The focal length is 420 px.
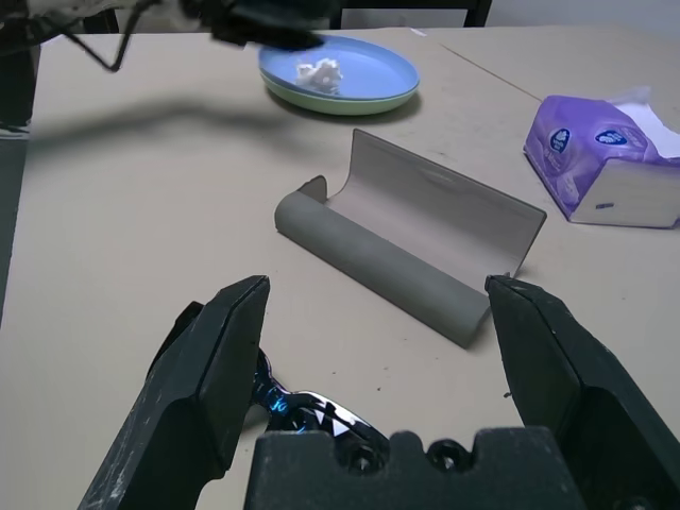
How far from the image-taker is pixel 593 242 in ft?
1.07

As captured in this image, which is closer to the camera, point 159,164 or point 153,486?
point 153,486

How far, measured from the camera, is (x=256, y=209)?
0.31 meters

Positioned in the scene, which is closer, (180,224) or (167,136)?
(180,224)

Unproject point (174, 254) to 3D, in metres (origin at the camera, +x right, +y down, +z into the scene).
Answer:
(-0.103, 0.001, 0.267)

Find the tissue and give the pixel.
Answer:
(318, 71)

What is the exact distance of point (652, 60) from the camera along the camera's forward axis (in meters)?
0.79

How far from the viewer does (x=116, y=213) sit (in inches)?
11.42

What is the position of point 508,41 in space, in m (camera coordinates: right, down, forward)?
(0.323, -0.394, 0.779)

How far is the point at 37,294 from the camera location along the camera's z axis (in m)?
0.23

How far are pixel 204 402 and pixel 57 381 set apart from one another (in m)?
0.16

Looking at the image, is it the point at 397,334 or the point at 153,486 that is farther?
the point at 397,334

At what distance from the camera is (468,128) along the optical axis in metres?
0.47

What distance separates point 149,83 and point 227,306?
45.0 centimetres

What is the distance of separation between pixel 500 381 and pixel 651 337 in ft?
0.38

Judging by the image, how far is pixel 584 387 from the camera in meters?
0.08

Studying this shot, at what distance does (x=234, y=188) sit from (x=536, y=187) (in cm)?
27.0

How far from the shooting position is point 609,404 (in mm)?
74
